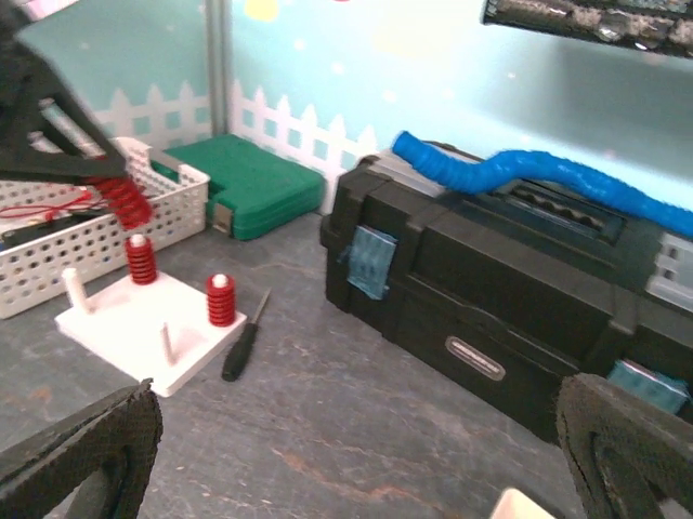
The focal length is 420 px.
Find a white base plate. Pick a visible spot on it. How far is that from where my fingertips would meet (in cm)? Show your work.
Where the fingertips would meet: at (347, 402), depth ~ 9.6 cm
White base plate: at (130, 323), depth ~ 44.0 cm
Forward = object depth - fingertip depth = 44.0 - 9.6 = 34.4 cm
Right of the fingertips ~ -22.5 cm
Down from the fingertips ~ 3.7 cm
Straight-line distance = sqrt(forward**2 + right**2 + down**2) = sqrt(34.4**2 + (-22.5)**2 + 3.7**2) = 41.3 cm
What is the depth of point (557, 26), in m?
0.295
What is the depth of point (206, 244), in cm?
59.0
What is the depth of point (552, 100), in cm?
46.9
